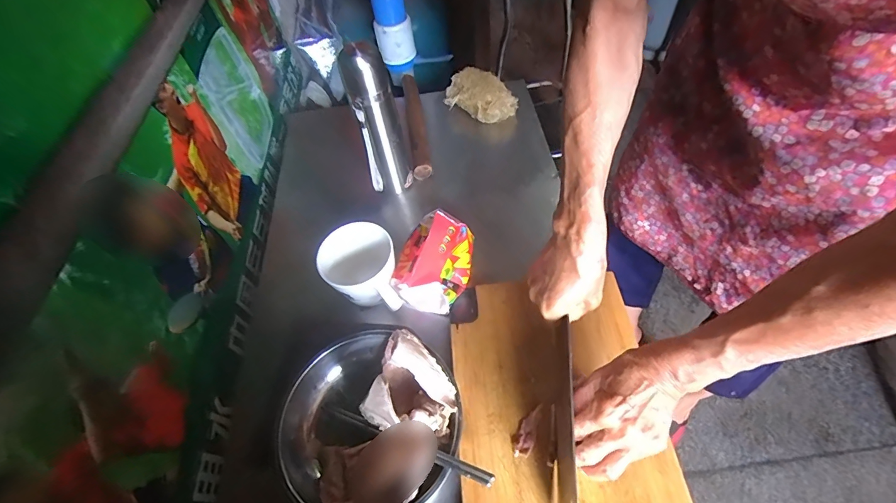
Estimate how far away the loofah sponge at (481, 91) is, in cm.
77.2
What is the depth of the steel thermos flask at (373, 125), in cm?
61.0
